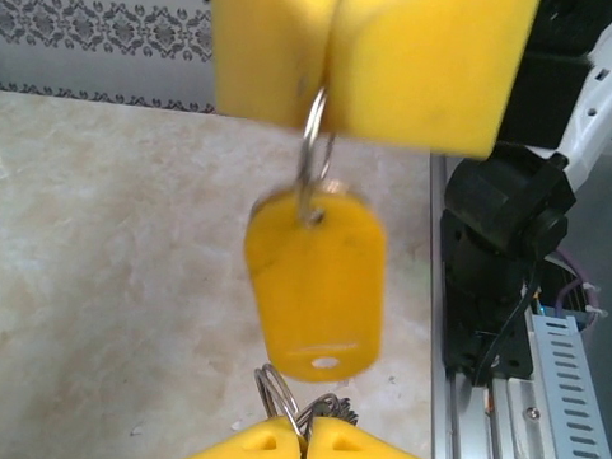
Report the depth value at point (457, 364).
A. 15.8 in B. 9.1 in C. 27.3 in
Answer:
A.
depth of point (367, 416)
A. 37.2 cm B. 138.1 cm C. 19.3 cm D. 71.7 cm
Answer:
A.
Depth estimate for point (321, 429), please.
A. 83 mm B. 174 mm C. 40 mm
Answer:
A.
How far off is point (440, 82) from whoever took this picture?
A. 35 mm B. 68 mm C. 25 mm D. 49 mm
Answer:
B.
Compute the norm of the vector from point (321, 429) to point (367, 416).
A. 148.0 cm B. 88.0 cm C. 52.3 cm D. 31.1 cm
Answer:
D.
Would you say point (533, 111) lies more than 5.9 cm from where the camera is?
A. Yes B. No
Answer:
A.
